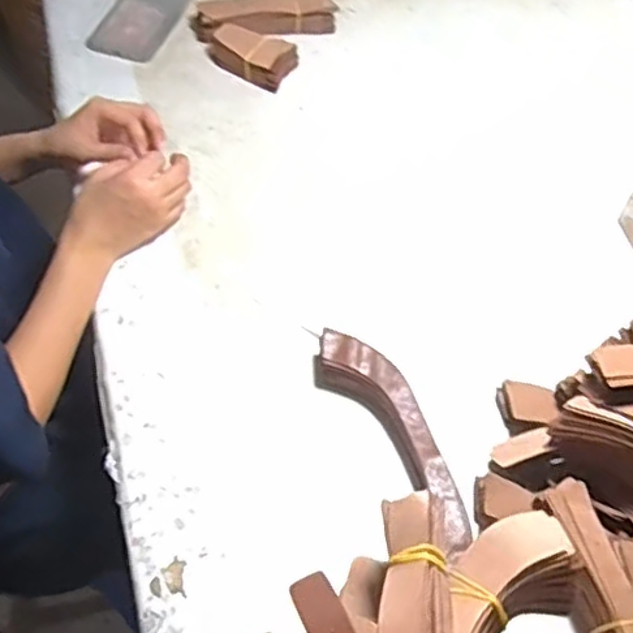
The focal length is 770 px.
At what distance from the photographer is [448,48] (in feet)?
3.226

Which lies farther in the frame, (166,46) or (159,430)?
(166,46)

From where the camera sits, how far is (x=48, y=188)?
87.3 centimetres

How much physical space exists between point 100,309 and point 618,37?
2.389ft

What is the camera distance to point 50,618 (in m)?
1.395

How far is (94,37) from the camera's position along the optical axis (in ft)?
3.137

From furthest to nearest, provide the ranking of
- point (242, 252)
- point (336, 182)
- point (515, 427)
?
point (336, 182), point (242, 252), point (515, 427)

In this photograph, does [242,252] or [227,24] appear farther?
[227,24]

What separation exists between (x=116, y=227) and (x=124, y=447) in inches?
8.33

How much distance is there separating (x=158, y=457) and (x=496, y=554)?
1.132ft

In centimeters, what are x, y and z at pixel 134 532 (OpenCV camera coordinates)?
(-14.1, 16.8, 60.5)

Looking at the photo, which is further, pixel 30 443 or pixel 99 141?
pixel 99 141

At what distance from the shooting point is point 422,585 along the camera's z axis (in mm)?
330

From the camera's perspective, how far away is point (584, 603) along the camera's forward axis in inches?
21.24

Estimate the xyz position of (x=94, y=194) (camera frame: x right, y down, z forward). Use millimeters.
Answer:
(-204, -112, 711)

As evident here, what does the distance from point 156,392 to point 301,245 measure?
22.3 cm

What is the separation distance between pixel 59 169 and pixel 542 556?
0.697 m

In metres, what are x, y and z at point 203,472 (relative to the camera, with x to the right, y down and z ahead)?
(-0.092, 0.127, 0.634)

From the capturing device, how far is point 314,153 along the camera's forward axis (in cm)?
86.3

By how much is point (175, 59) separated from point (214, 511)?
57.3cm

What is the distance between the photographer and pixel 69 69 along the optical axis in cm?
91.8

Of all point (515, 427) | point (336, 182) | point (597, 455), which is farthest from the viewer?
point (336, 182)

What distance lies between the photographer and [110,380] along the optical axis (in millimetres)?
684
